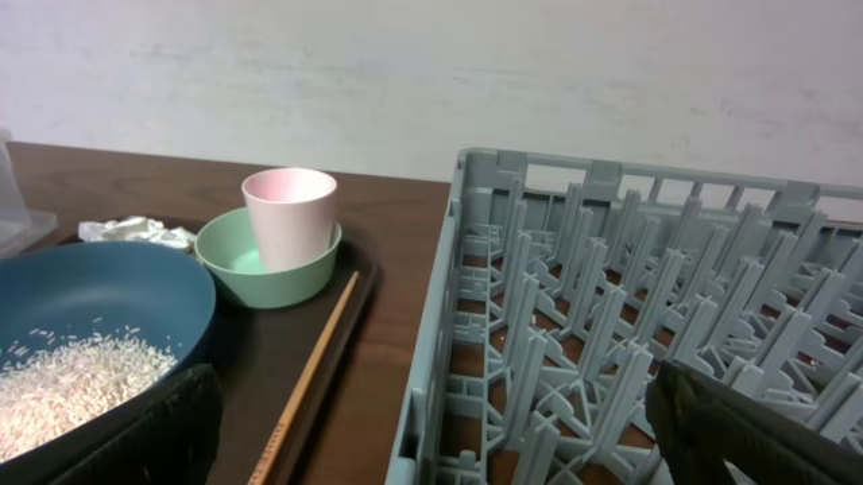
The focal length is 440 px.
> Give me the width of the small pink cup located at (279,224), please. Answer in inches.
2.6 inches
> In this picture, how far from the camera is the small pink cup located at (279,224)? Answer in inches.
13.4 inches
